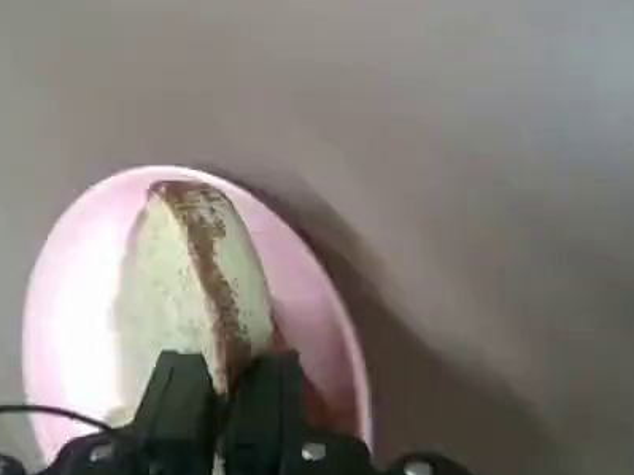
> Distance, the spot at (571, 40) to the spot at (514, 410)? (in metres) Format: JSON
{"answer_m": 0.134}
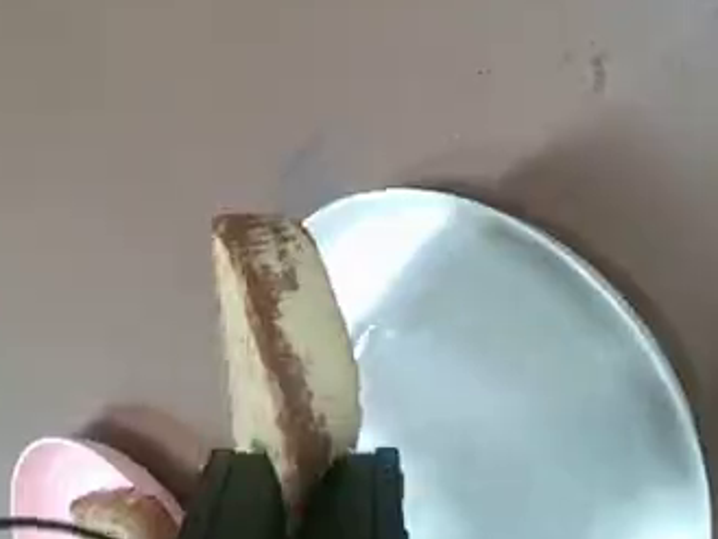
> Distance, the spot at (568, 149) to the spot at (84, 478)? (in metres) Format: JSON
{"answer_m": 0.360}
